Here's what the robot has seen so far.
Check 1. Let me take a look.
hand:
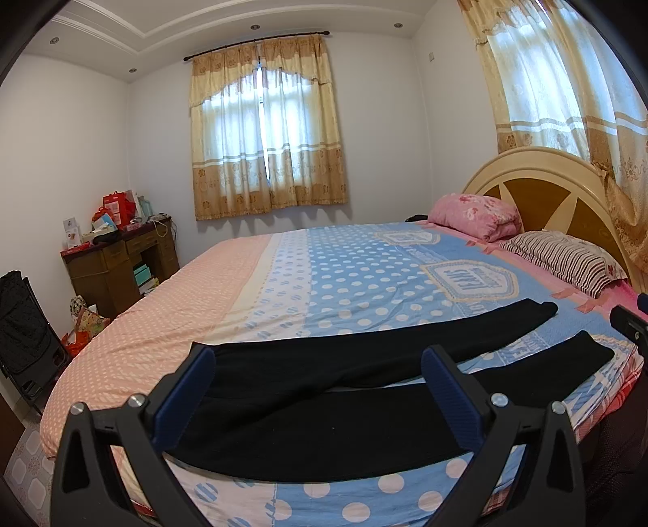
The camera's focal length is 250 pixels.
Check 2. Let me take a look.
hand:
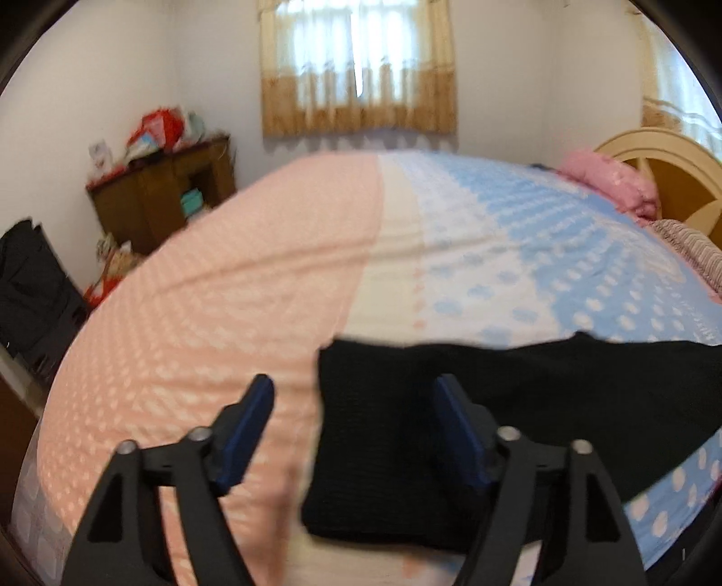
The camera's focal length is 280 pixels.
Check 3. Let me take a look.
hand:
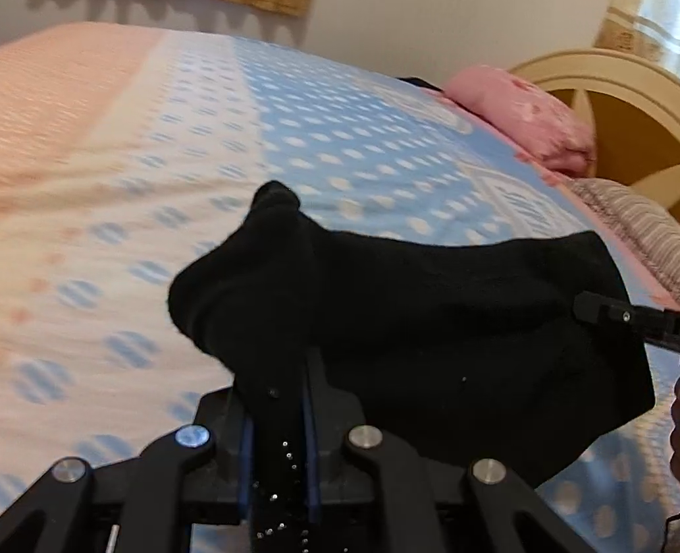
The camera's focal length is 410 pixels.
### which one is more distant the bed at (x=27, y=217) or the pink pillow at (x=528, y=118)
the pink pillow

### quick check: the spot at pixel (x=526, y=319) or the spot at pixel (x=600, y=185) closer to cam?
the spot at pixel (x=526, y=319)

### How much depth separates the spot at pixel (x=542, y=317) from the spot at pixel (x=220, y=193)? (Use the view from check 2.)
1.66 m

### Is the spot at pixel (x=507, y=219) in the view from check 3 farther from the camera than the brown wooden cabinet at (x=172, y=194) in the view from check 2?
no

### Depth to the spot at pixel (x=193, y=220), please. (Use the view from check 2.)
1.68 m

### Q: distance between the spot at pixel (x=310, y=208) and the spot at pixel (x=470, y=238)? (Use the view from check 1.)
1.63 m

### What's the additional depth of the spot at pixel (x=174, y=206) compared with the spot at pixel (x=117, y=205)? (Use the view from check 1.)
0.56 m

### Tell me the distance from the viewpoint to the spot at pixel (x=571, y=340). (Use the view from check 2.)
0.19 m

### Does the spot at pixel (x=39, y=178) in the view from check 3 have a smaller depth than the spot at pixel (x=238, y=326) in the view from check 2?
no

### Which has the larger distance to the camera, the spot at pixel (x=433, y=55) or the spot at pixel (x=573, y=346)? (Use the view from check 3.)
the spot at pixel (x=433, y=55)

